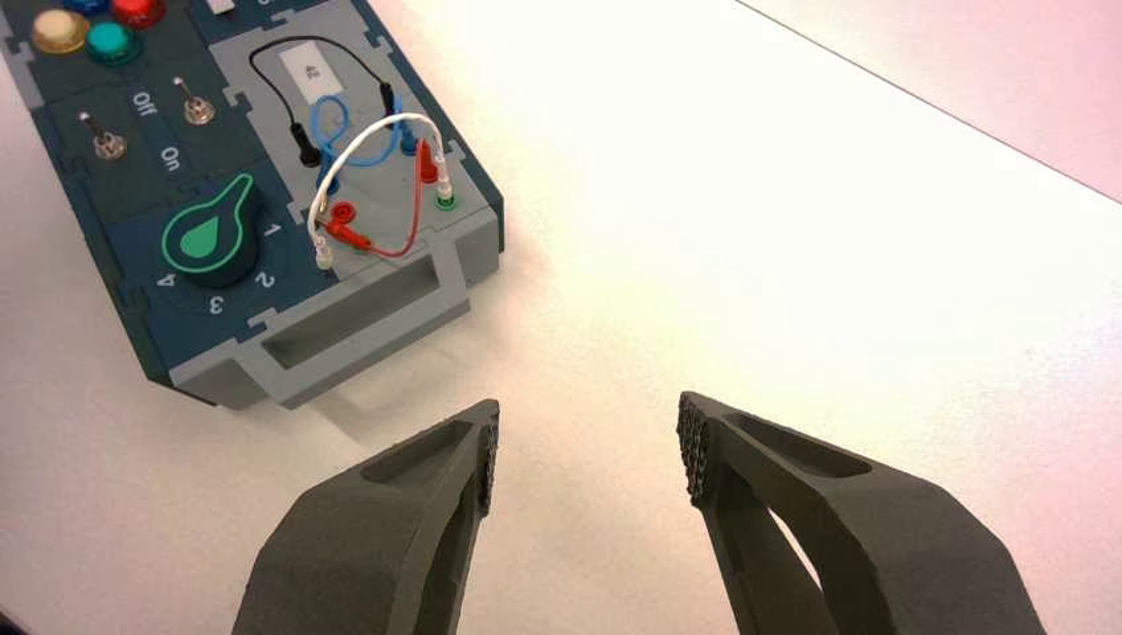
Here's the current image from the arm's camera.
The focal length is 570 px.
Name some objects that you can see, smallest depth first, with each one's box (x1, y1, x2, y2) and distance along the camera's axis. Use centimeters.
1. white cable: [307, 112, 453, 270]; 29.8 cm
2. gray control panel box: [0, 0, 503, 409]; 34.2 cm
3. black cable: [247, 36, 394, 167]; 34.4 cm

